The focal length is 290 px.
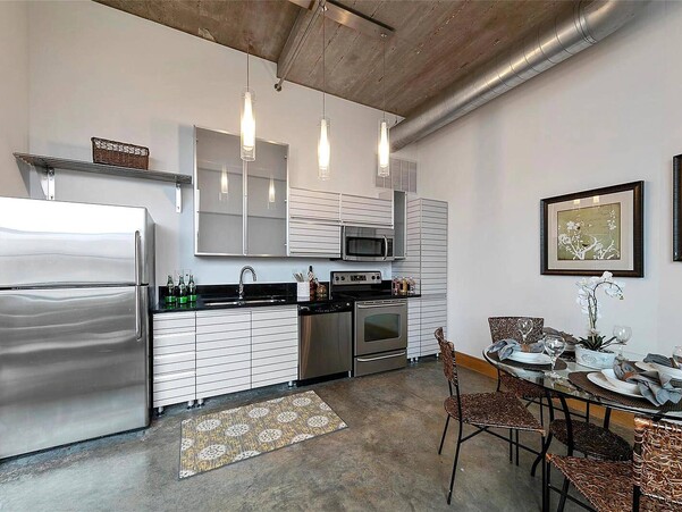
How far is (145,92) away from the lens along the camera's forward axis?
3103 mm

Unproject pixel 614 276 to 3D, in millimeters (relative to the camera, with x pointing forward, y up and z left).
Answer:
(2400, -175, -2344)

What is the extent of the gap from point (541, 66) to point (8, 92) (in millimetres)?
4440

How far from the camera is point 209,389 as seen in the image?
9.11 ft

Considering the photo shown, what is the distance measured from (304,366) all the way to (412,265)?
1977mm

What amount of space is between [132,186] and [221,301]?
148cm

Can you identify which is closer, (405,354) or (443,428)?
(443,428)

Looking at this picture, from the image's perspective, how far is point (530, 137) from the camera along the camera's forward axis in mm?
3063

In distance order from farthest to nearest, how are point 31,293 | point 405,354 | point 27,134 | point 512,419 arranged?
point 405,354 → point 27,134 → point 31,293 → point 512,419

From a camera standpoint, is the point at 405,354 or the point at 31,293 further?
the point at 405,354

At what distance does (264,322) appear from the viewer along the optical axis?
118 inches

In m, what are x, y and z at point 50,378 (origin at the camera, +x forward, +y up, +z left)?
(2.10, -0.86, 2.04)

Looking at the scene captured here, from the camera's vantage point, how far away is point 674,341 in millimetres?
2068

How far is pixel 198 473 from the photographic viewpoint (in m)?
1.89

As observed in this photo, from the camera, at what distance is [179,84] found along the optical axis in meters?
3.25

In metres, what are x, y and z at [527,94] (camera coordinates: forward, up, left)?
(3.08, 1.75, -2.03)

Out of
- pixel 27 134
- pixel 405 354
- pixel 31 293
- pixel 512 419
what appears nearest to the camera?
pixel 512 419

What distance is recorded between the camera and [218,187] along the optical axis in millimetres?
3215

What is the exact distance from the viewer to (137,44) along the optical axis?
10.1 feet

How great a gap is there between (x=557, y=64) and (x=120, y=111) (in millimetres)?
4298

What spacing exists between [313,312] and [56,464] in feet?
7.12

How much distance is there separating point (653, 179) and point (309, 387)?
359cm

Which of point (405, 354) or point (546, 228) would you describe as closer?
point (546, 228)
